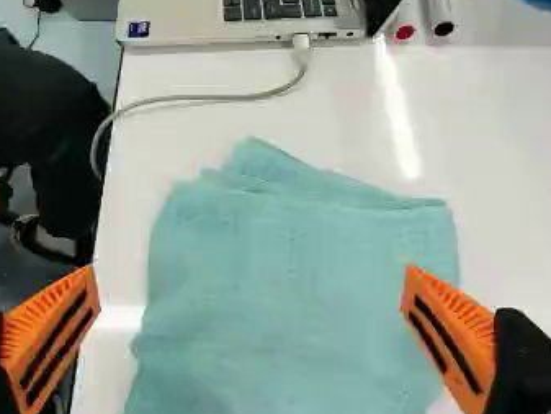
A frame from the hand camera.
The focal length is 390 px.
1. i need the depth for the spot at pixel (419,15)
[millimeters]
The depth is 369 mm.
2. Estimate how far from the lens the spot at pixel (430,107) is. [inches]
Looks like 13 in.
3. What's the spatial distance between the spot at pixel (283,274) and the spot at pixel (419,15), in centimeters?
Best guess: 29 cm.
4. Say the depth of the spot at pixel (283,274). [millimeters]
About 237 mm.
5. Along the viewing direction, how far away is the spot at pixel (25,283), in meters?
Approximately 0.98 m.
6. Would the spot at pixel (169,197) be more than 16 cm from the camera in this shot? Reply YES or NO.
YES
